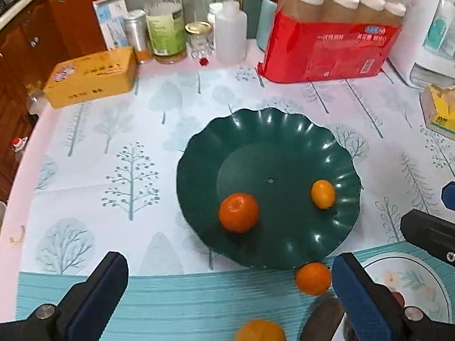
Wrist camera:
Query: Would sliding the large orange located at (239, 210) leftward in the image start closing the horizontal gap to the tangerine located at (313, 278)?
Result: no
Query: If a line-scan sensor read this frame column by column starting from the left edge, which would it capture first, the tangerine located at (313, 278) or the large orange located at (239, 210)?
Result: the large orange
